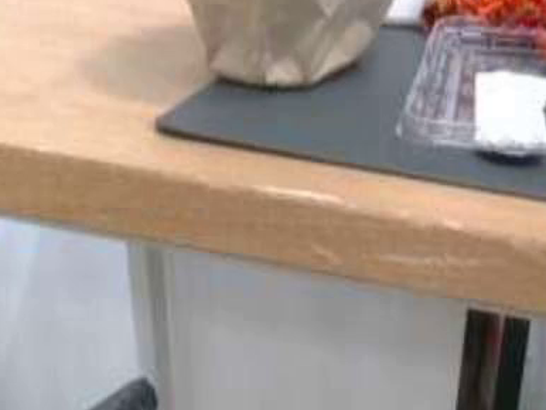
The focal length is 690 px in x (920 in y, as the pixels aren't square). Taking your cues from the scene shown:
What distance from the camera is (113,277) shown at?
42.23 inches

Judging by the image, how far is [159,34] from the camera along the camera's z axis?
1.538ft

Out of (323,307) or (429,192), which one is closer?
(429,192)

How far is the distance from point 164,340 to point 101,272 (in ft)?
0.479

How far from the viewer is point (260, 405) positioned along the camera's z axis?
3.468 ft

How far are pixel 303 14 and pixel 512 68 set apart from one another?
15.4 cm

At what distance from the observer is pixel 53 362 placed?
1.142 meters

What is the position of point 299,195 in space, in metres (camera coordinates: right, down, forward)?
(0.010, -0.002, 0.259)

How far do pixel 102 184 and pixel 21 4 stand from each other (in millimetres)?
270

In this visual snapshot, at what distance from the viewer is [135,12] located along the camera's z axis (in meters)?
0.523

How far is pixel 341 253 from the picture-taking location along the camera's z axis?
25.8 centimetres

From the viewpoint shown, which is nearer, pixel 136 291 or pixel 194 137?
pixel 194 137

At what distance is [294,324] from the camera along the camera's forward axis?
3.301 feet

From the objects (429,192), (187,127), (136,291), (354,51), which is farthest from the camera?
(136,291)

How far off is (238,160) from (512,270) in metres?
0.113

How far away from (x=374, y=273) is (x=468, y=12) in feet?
0.952

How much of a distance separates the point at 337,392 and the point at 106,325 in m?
0.361

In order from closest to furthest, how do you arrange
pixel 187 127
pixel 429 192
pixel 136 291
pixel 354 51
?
pixel 429 192
pixel 187 127
pixel 354 51
pixel 136 291

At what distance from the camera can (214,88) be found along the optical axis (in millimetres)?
359

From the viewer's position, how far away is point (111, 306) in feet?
3.560

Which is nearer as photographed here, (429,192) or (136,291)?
(429,192)

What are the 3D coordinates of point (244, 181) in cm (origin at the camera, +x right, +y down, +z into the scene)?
(-1.0, -0.6, 26.7)

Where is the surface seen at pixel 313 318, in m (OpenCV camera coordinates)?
(0.059, 0.124, 0.996)
